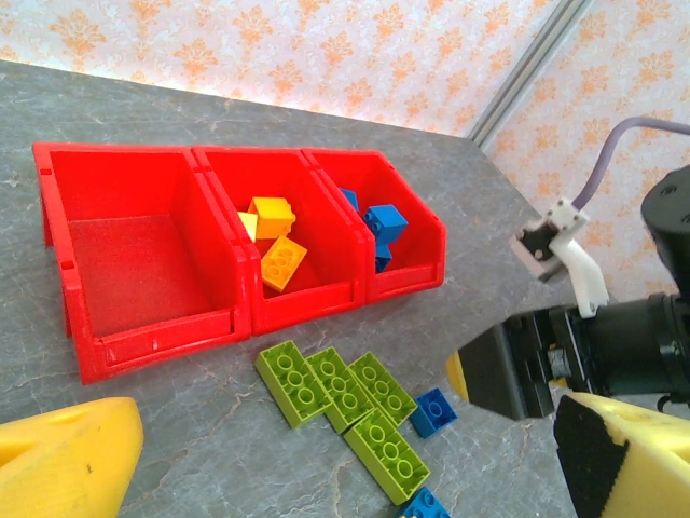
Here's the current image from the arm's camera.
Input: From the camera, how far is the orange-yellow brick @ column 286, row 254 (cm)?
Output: about 42.7 cm
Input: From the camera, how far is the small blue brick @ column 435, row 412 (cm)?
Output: about 37.7 cm
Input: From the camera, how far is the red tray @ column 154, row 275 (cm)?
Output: about 37.1 cm
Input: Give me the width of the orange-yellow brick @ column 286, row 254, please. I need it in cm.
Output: about 3.3 cm
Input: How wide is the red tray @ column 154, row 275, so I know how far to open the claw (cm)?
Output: about 11.8 cm
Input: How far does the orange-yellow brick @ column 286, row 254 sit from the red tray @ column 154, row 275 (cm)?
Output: about 12.4 cm
